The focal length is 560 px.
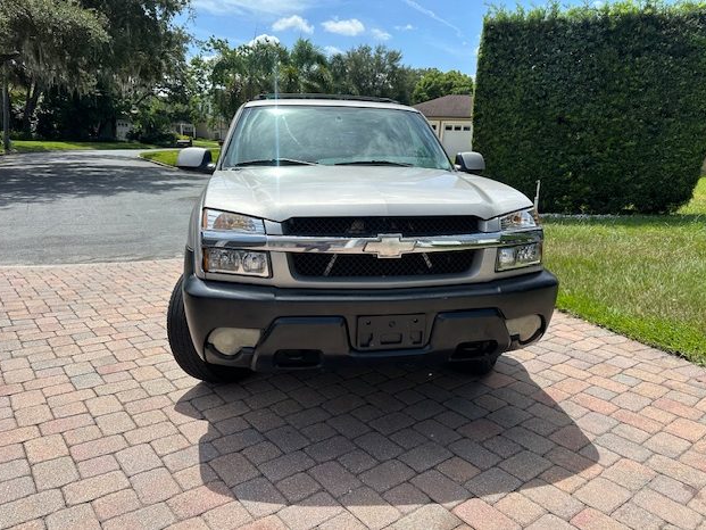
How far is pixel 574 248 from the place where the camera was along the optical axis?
297 inches

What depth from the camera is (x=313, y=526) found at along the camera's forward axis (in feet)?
7.46

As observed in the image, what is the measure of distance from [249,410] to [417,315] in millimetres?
1264

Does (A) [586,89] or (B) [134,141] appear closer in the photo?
(A) [586,89]

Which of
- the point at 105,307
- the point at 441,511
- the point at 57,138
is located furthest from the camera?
the point at 57,138

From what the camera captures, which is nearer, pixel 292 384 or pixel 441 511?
pixel 441 511

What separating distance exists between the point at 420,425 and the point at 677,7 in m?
10.8

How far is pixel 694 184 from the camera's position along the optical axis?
11.1m

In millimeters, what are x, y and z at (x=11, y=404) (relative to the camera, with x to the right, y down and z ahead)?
(-1978, 808, 3219)

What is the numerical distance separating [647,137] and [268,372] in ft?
34.7

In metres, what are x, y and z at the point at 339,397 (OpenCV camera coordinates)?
(-0.08, 0.82, 3.42)

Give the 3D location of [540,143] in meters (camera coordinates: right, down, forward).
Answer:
(3.82, -2.47, 11.32)

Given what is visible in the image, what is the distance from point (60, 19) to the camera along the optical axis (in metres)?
16.3

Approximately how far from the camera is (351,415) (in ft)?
10.5

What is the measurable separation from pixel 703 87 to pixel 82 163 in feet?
79.2

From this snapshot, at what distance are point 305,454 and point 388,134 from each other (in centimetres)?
236

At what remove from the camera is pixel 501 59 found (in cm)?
1123

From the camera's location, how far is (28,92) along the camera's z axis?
132ft

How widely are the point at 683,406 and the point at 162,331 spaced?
3.73 m

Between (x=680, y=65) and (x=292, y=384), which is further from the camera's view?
(x=680, y=65)

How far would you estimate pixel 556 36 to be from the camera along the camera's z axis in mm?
10856

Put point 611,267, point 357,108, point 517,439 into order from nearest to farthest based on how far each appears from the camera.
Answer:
point 517,439 → point 357,108 → point 611,267

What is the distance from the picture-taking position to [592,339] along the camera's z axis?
178 inches
